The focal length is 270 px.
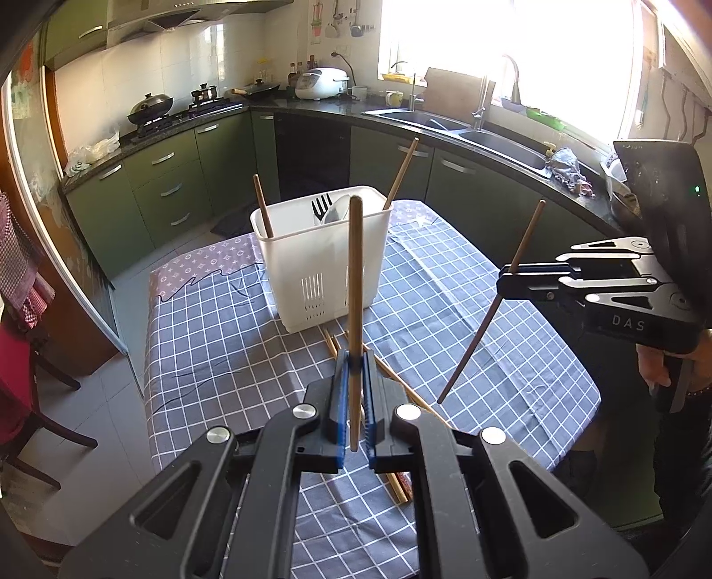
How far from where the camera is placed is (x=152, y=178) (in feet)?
3.888

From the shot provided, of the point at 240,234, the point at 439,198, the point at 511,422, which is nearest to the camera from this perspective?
the point at 511,422

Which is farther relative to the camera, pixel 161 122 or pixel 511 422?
pixel 161 122

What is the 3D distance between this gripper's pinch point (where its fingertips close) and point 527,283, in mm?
122

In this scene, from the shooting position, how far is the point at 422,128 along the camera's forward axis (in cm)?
87.9

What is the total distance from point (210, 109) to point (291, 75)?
2.046 ft

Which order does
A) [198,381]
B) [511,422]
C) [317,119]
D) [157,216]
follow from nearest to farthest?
[511,422]
[198,381]
[317,119]
[157,216]

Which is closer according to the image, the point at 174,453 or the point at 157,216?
the point at 174,453

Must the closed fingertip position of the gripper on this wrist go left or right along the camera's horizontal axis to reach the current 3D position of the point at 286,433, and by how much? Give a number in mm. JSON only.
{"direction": "left", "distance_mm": 19}

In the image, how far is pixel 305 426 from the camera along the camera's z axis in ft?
0.243

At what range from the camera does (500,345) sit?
35.3 centimetres

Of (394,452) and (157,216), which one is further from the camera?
(157,216)

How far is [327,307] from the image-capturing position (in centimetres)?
34.8

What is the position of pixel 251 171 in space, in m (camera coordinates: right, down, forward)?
(-0.731, -0.856, 1.724)

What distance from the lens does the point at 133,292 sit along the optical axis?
4.303ft

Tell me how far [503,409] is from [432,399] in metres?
0.099

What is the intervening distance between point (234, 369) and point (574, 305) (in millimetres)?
351

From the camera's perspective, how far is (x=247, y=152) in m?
1.602

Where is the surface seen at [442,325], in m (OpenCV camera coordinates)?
(0.126, 0.048, 0.376)

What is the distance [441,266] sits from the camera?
463 millimetres

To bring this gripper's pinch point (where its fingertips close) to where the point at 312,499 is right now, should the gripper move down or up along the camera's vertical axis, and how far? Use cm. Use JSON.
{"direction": "down", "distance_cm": 17.5}

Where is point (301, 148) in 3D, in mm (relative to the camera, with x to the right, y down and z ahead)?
(-283, -778, 1321)

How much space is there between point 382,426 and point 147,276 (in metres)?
1.907

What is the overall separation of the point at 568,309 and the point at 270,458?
6.33 inches

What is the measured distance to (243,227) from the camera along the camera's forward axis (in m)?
1.750

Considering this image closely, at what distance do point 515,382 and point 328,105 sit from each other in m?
1.448

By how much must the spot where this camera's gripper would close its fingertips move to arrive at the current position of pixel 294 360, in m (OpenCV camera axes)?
(-0.074, 0.052, 0.199)
